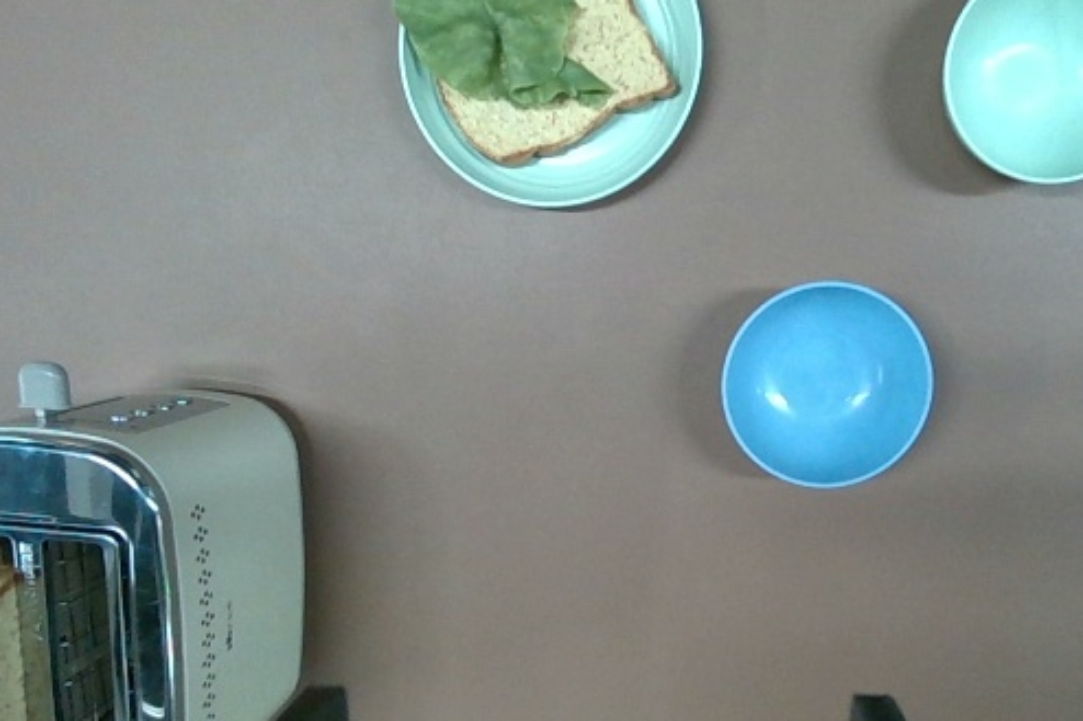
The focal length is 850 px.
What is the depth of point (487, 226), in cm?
59.6
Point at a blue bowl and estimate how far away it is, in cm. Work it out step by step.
Location: (829, 371)
Edge pixels: (753, 459), (901, 310)
Span in the image = sqrt((901 - 753)**2 + (459 - 310)**2) = 210 px
True span ~ 13.7 cm
Depth = focal length * true span / span in the image = 850 * 13.7 / 210 = 55.5 cm
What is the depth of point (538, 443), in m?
0.62
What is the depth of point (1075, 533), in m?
0.61
